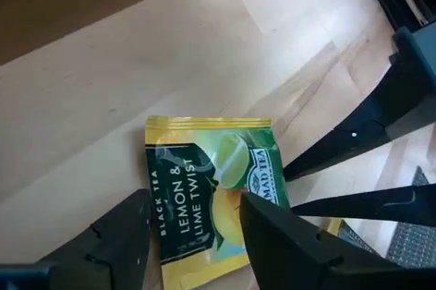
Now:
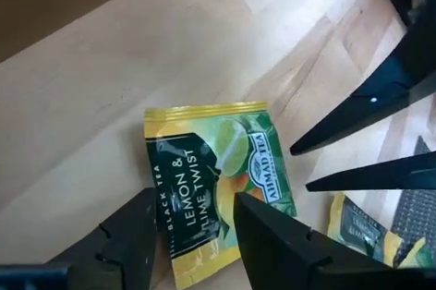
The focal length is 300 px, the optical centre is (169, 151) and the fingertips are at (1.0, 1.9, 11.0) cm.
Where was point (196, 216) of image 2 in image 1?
[190, 224]
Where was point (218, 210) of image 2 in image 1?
[213, 221]
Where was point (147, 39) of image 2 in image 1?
[159, 50]
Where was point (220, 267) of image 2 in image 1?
[212, 277]
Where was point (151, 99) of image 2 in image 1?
[157, 107]
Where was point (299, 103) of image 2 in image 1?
[302, 124]
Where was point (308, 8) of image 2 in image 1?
[315, 33]
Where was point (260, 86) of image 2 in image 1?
[265, 104]
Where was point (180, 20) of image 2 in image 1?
[193, 35]
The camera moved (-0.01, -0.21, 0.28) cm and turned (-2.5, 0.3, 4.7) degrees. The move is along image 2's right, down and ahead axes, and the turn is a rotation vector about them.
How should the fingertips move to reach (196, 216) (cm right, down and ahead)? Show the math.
In image 1: (190, 224)
Lens distortion: small
Without the rotation = (190, 224) rotated by (2.5, -0.3, -4.7) degrees = (194, 208)
Shift in y = 208 - 216 = -8 px, too small to triangulate
Estimated depth ≈ 11.3 cm
Right of the camera = (x - centre x) · depth / focal length = (196 - 169) · 11.3 / 300 = 1.0 cm
Down from the camera = (y - centre y) · depth / focal length = (216 - 151) · 11.3 / 300 = 2.4 cm
Offset = (right, down, depth) - fingertips = (1.0, 2.4, 11.3) - (1.0, 1.9, 11.0) = (0.0, 0.5, 0.3) cm
Between the fingers? yes
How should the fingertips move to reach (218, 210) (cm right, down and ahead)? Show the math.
In image 1: (213, 221)
Lens distortion: small
Without the rotation = (213, 221) rotated by (2.5, -0.3, -4.7) degrees = (216, 204)
Shift in y = 204 - 210 = -6 px, too small to triangulate
Estimated depth ≈ 11.9 cm
Right of the camera = (x - centre x) · depth / focal length = (218 - 169) · 11.9 / 300 = 1.9 cm
Down from the camera = (y - centre y) · depth / focal length = (210 - 151) · 11.9 / 300 = 2.3 cm
Offset = (right, down, depth) - fingertips = (1.9, 2.3, 11.9) - (1.0, 1.9, 11.0) = (0.9, 0.4, 0.9) cm
Between the fingers? maybe
